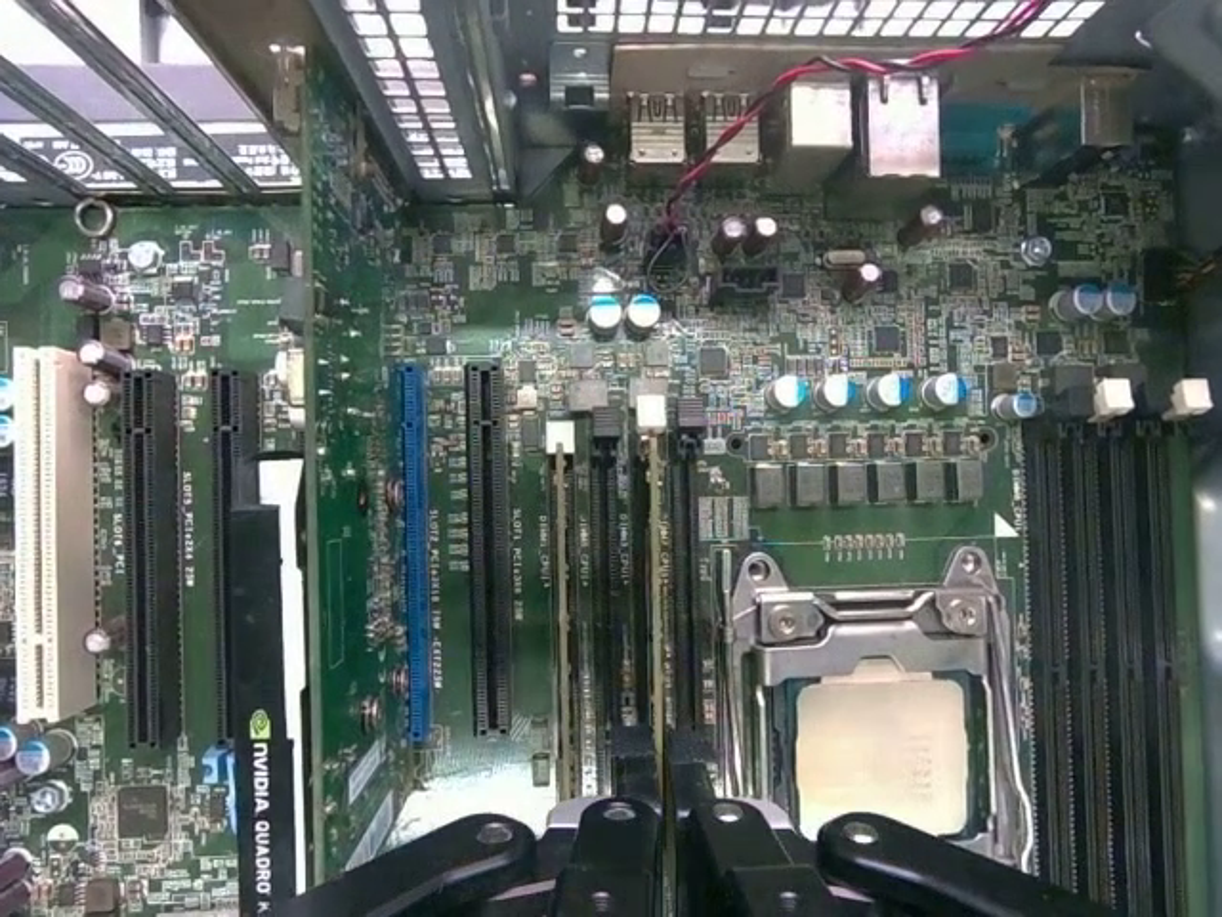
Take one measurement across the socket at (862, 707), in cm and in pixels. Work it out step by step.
Real size ≈ 7.4 cm
Edges: (741, 711), (1018, 702)
Size in the image = sqrt((1018 - 741)^2 + (711 - 702)^2) = 277 px
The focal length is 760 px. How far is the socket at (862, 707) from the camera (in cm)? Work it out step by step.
Distance from the camera = focal length * real size / size in the image = 760 * 7.4 / 277 = 20.3 cm
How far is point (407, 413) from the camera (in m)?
0.180
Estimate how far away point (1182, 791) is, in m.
0.196
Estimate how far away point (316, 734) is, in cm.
11.9
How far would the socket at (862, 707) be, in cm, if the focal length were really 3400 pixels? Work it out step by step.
Distance from the camera = focal length * real size / size in the image = 3400 * 7.4 / 277 = 90.8 cm
